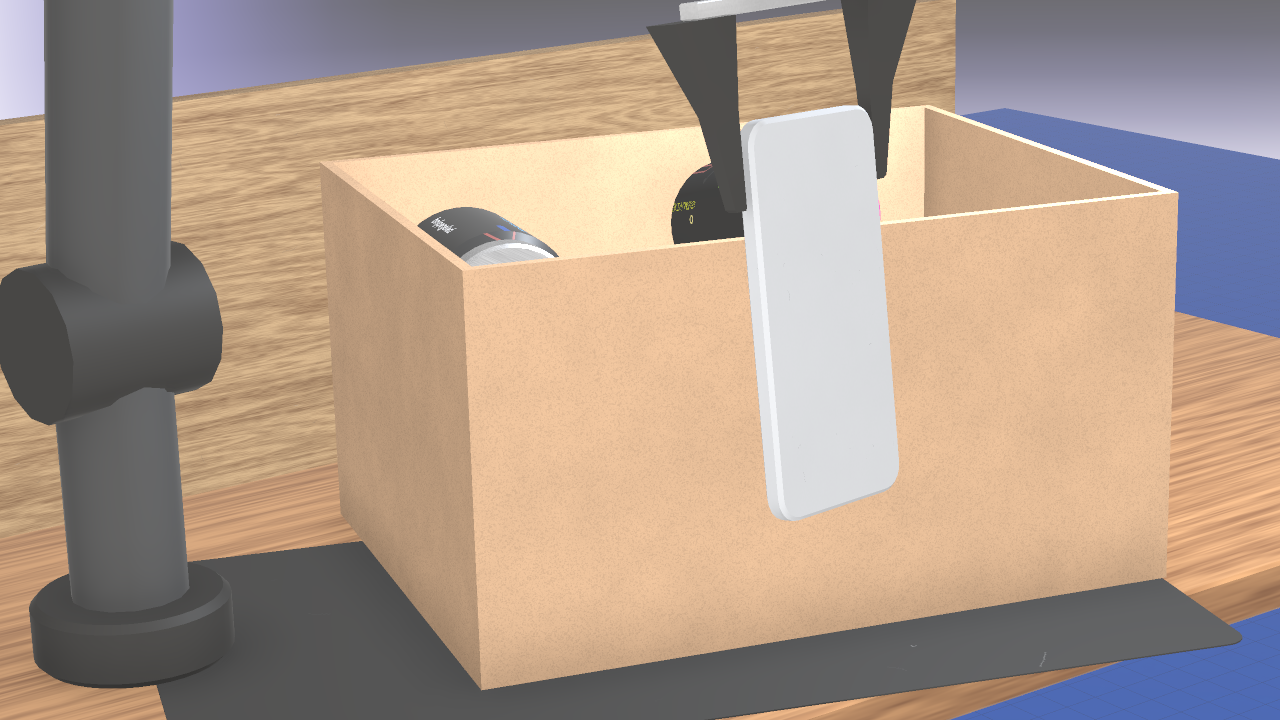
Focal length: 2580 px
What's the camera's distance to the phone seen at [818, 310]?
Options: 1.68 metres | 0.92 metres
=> 0.92 metres
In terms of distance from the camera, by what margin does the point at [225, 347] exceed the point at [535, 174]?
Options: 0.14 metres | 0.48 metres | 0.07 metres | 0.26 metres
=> 0.26 metres
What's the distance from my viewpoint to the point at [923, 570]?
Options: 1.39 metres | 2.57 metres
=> 1.39 metres
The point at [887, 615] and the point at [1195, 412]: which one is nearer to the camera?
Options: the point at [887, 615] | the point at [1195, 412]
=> the point at [887, 615]
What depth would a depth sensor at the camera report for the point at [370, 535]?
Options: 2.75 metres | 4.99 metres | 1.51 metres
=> 1.51 metres
